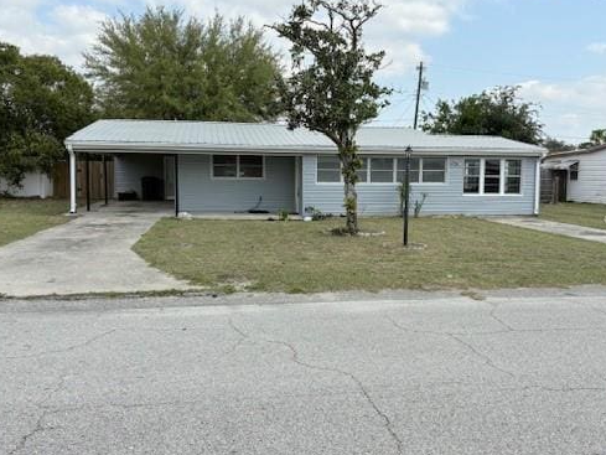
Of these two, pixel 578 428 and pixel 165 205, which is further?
pixel 165 205

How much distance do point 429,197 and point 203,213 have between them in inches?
294

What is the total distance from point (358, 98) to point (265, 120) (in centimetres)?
1890

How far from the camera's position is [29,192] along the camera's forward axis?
78.7 ft

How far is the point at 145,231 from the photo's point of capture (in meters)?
13.5

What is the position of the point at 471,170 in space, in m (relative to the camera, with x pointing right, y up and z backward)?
(5.79, 1.96, -19.41)

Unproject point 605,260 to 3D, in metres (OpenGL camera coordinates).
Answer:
(5.17, -0.57, -9.61)

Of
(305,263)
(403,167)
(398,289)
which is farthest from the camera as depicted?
(403,167)

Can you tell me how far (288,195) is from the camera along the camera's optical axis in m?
19.6

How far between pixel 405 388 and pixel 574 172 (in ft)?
92.1

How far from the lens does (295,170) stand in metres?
19.4

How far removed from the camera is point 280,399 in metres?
3.71

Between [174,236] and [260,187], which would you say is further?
[260,187]

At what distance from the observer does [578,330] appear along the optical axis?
213 inches

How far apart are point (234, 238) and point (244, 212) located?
6822mm

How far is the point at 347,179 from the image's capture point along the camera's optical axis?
1306cm

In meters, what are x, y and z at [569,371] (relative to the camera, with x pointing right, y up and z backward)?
(2.01, -1.08, -4.24)

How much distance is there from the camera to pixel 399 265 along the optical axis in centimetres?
893

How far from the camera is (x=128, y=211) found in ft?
62.4

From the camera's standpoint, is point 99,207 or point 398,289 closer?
point 398,289

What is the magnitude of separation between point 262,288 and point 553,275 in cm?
429

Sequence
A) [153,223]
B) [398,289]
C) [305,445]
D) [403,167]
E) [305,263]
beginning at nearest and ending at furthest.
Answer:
[305,445] → [398,289] → [305,263] → [153,223] → [403,167]

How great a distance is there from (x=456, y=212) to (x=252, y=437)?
17075 mm
